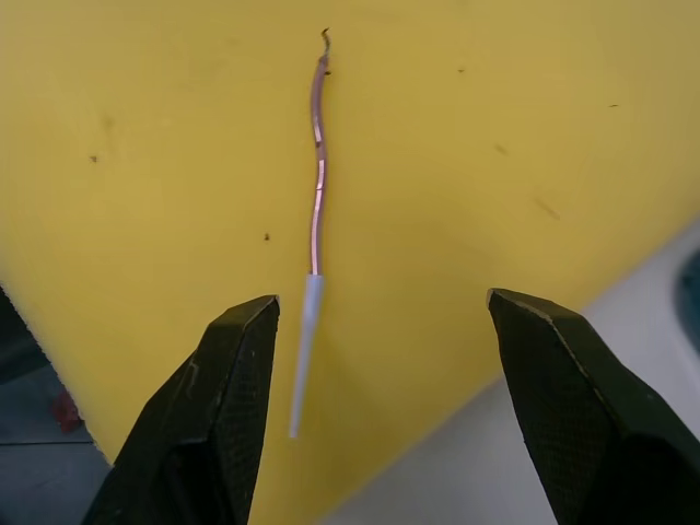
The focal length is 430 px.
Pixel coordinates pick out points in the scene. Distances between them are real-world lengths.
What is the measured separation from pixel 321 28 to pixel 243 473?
13.3 cm

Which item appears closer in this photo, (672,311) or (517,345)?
(517,345)

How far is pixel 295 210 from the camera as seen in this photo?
0.131 m

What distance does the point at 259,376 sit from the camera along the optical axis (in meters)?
0.084

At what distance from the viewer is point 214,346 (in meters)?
0.073

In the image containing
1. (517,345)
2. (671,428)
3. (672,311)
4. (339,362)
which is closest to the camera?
(671,428)

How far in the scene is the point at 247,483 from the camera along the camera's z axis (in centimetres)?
7.4

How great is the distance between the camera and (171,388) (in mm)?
66

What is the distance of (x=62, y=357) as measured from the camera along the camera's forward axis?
0.118m

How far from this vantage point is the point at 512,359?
0.092 m

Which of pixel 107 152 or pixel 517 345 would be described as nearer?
pixel 517 345

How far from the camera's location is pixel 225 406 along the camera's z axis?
0.210 feet

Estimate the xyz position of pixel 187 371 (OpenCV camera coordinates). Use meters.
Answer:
(-0.026, 0.018, 0.068)

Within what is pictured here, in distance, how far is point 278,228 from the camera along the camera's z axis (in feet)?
0.424

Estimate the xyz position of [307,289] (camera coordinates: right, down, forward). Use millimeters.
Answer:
(-12, 8, 124)

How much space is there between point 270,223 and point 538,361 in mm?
83

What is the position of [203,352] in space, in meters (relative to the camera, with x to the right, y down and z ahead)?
(-0.024, 0.015, 0.071)

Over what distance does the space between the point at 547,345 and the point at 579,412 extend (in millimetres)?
13

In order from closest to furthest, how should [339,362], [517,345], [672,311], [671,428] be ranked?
[671,428], [517,345], [339,362], [672,311]

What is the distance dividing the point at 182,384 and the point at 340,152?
91 mm

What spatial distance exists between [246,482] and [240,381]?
0.061 ft
